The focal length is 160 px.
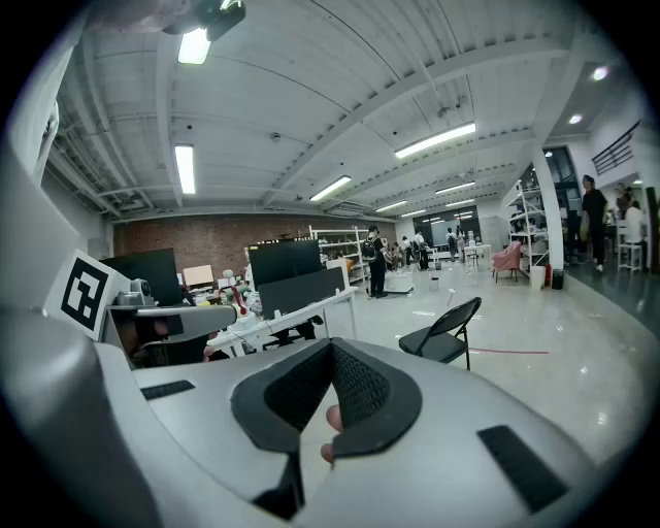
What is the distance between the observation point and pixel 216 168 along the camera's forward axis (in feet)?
6.672

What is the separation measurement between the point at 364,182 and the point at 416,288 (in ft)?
9.910

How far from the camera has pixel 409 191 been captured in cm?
467.5

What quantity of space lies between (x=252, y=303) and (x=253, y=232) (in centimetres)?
321.8

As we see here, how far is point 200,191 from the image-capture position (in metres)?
2.483

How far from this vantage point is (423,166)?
2721 millimetres

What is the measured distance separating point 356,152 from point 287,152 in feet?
3.958

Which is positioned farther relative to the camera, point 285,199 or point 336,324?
point 285,199

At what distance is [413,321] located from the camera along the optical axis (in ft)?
6.778

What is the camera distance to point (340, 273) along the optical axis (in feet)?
4.817

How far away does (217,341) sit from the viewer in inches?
27.72

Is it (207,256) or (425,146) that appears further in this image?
(207,256)

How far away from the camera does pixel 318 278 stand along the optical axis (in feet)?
4.208

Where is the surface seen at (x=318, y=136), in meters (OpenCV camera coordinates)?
(-0.228, -1.848, 1.926)

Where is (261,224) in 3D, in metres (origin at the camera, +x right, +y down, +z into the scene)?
(-1.892, -0.997, 3.819)

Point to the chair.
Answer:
(442, 335)

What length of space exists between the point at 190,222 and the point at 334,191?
147.40 inches
